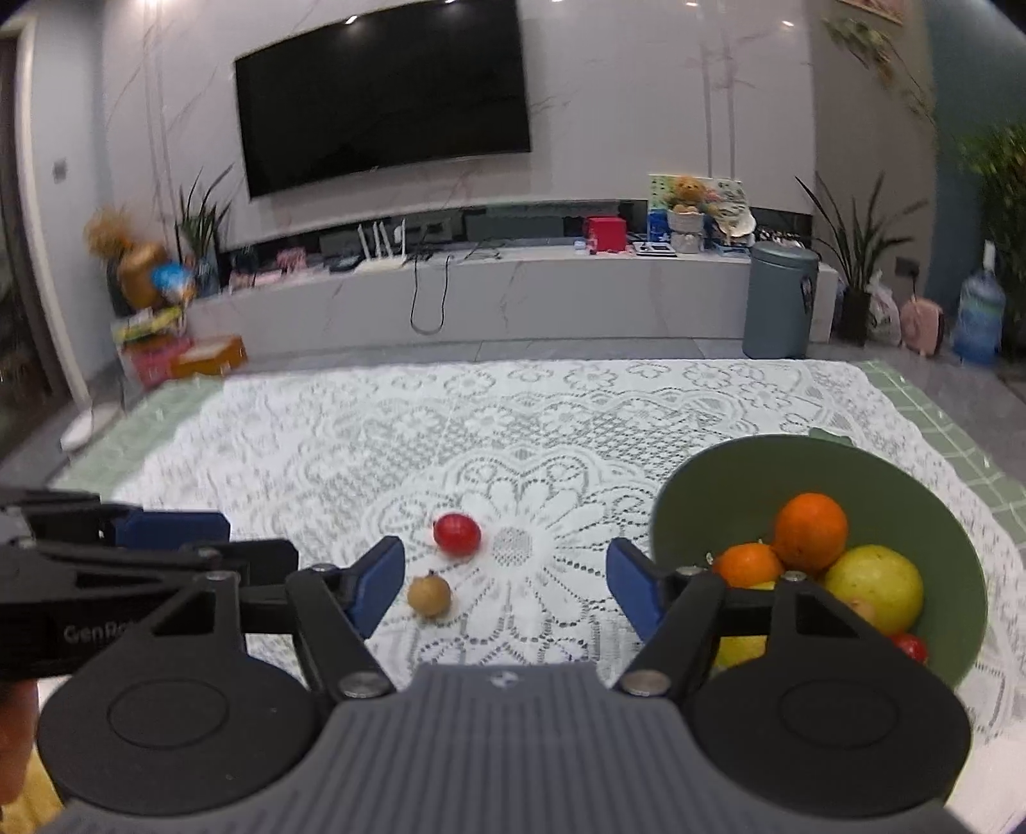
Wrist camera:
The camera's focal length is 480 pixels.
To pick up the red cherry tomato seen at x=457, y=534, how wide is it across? 33 millimetres
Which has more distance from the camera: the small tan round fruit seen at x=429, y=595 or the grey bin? The grey bin
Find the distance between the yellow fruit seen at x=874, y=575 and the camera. 191 millimetres
